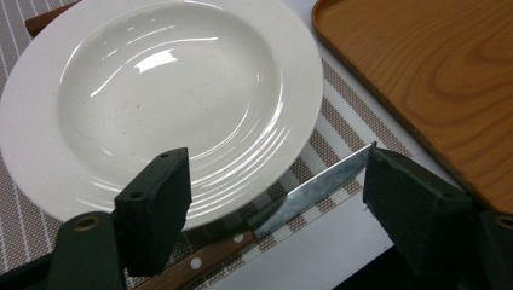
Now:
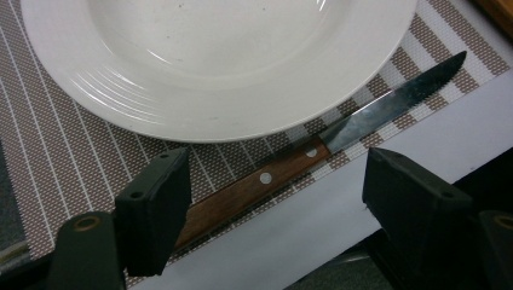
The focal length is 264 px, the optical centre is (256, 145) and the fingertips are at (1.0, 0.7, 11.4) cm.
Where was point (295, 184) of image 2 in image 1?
[226, 266]
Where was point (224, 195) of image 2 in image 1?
[157, 280]
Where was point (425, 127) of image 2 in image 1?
[344, 209]
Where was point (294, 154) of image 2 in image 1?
[224, 239]
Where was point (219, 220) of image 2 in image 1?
out of view
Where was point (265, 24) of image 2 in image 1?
[207, 121]
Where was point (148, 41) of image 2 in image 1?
[106, 137]
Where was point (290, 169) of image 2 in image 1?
[219, 254]
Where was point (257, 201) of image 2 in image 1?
[189, 284]
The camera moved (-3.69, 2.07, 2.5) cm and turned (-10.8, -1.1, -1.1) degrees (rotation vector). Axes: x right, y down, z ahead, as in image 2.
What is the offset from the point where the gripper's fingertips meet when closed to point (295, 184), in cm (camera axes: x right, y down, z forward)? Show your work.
Same point in image 1: (226, 266)
Lens distortion: small
Corrected for the turn = (226, 266) rotated by (10.8, 1.1, 1.1) degrees = (231, 209)
Parallax in x = 231 − 295 = -64 px
Pixels from centre = 231 − 256 = -25 px
Depth = (focal length × move right − pixels from centre × move ahead) / parallax = (264 × (-3.69) − (-25) × 2.5) / (-64) = (-974.16 − (-62.5)) / (-64) = -911.66 / (-64) = 14.2 cm
Right of the camera = (x − centre x) × depth / focal length = (295 − 256) × 14.2 / 264 = 2.1 cm
Down from the camera = (y − centre y) × depth / focal length = (184 − 145) × 14.2 / 264 = 2.1 cm
Offset = (right, down, depth) − fingertips = (2.1, 2.1, 14.2) − (1.0, 0.7, 11.4) = (1.1, 1.4, 2.8) cm
Between the fingers? no
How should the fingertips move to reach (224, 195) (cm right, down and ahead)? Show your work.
Same point in image 1: (157, 280)
Lens distortion: small
Corrected for the turn = (157, 280) rotated by (10.8, 1.1, 1.1) degrees = (168, 220)
Parallax in x = 168 − 224 = -56 px
Pixels from centre = 168 − 256 = -88 px
Depth = (focal length × move right − pixels from centre × move ahead) / parallax = (264 × (-3.69) − (-88) × 2.5) / (-56) = (-974.16 − (-220)) / (-56) = -754.16 / (-56) = 13.5 cm
Right of the camera = (x − centre x) × depth / focal length = (224 − 256) × 13.5 / 264 = -1.6 cm
Down from the camera = (y − centre y) × depth / focal length = (195 − 145) × 13.5 / 264 = 2.6 cm
Offset = (right, down, depth) − fingertips = (-1.6, 2.6, 13.5) − (1.0, 0.7, 11.4) = (-2.6, 1.9, 2.1) cm
Between the fingers? no
